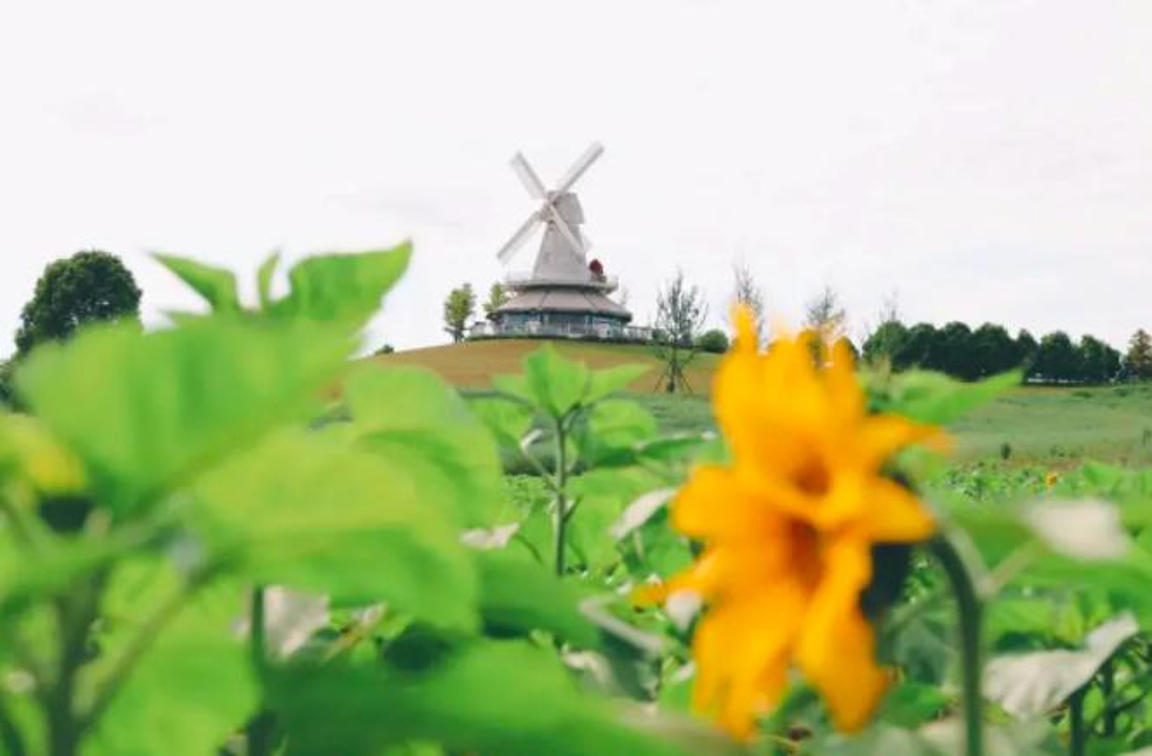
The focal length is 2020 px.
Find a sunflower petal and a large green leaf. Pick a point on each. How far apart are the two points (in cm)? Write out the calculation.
Sunflower petal: pixel (841, 638), depth ~ 77.3 cm
Large green leaf: pixel (174, 395), depth ~ 71.2 cm
Difference across the image ~ 26.1 cm
Depth difference = 77.3 - 71.2 = 6.1 cm
Distance = sqrt(difference across the image**2 + depth difference**2) = sqrt(26.1**2 + 6.1**2) = 26.8 cm
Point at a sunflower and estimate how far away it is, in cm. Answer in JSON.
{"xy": [791, 534], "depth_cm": 82.1}
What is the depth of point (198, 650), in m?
0.81
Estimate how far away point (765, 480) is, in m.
0.80
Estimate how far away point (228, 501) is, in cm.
72.6
